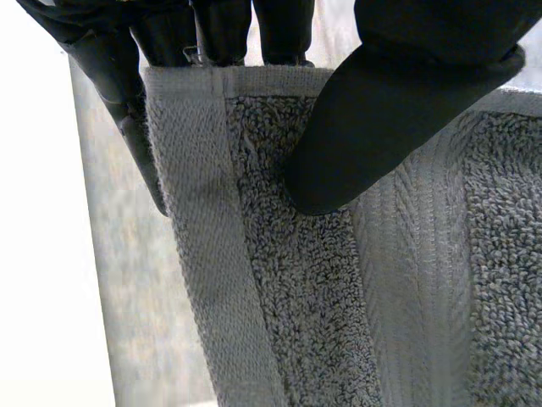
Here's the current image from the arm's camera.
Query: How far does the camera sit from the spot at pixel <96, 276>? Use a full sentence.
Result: From the viewpoint of this photo, the spot at pixel <96, 276> is 26.3 inches away.
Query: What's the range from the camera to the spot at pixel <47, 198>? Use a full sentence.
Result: The estimated depth of the spot at pixel <47, 198> from the camera is 26.0 inches.
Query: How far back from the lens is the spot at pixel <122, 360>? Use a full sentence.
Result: From where the picture was taken, the spot at pixel <122, 360> is about 26.7 inches away.
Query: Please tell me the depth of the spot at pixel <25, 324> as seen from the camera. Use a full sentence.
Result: The spot at pixel <25, 324> has a depth from the camera of 25.1 inches.
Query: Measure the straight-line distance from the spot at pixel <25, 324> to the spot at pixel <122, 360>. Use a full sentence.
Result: Measured point to point, the spot at pixel <25, 324> and the spot at pixel <122, 360> are 7.7 inches apart.
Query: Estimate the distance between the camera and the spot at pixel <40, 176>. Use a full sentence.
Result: In this image, the depth of the spot at pixel <40, 176> is roughly 26.0 inches.
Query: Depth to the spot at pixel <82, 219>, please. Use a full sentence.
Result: From the look of it, the spot at pixel <82, 219> is 26.5 inches from the camera.
